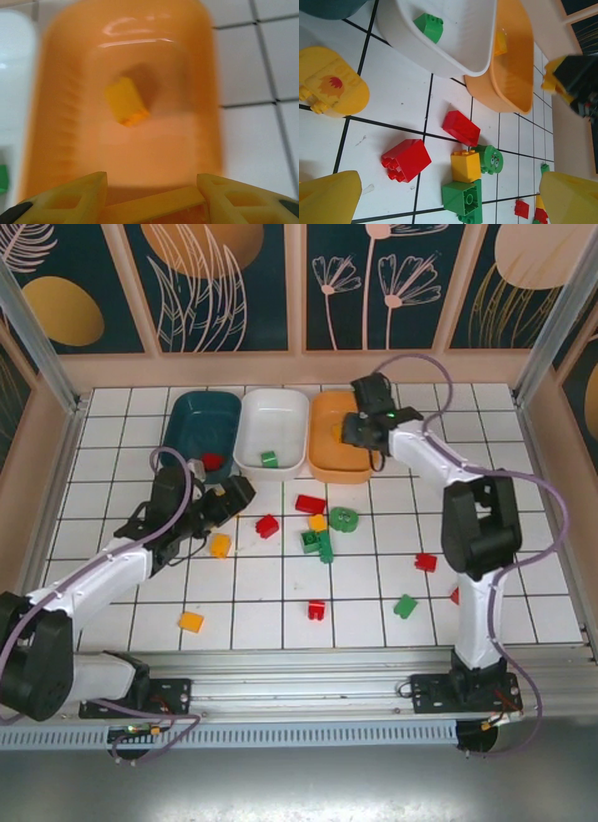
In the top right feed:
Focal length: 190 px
The TCP must translate sideways to align with the loose red brick near column 405, row 158, by 46 mm left.
The forward offset of the loose red brick near column 405, row 158 from the gripper's fingertips along the tool axis is 84 mm.
